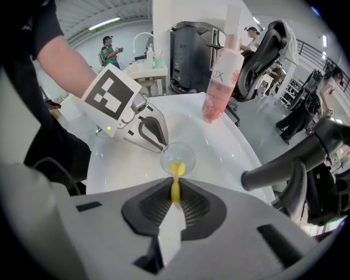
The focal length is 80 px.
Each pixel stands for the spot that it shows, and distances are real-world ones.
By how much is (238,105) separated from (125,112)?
157.9 centimetres

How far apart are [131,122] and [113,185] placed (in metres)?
0.16

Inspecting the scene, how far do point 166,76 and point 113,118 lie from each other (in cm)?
67.8

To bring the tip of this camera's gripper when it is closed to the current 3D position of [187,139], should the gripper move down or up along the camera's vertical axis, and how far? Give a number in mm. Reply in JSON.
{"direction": "up", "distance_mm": 47}

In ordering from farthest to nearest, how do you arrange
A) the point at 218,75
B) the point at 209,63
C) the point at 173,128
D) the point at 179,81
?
the point at 179,81 > the point at 209,63 > the point at 173,128 > the point at 218,75

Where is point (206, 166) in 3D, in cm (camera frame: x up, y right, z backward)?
(-6.7, 6.8, -17.4)

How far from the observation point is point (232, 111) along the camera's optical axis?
92.2cm

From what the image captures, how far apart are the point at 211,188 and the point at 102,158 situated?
0.26 metres

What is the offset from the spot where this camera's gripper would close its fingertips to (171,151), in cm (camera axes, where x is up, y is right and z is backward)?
(1.6, -0.5, -9.2)

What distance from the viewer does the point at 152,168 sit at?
18.2 cm

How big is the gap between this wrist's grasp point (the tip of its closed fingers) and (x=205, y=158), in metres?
0.11

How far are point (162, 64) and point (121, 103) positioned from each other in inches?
33.09

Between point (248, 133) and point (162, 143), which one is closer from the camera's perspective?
point (162, 143)

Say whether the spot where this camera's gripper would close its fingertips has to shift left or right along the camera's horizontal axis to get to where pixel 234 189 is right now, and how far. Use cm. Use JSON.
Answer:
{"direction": "right", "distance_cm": 12.9}

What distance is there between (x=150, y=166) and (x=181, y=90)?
51.33 inches

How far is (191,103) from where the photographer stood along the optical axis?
276mm

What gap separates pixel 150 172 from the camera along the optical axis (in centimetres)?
17.7

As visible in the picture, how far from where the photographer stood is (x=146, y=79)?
584 millimetres

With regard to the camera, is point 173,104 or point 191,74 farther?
point 191,74

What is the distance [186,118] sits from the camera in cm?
24.1

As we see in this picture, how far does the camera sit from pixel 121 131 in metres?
0.13

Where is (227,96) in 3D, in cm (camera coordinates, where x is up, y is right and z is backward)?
(8.9, 11.4, -15.6)

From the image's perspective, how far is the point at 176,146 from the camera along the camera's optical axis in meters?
0.21

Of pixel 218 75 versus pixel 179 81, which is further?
pixel 179 81

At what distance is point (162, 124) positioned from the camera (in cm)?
18.7

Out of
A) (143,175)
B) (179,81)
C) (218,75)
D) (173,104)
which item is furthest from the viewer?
(179,81)

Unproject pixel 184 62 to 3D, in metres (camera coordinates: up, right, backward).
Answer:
(1.010, 0.113, -0.886)
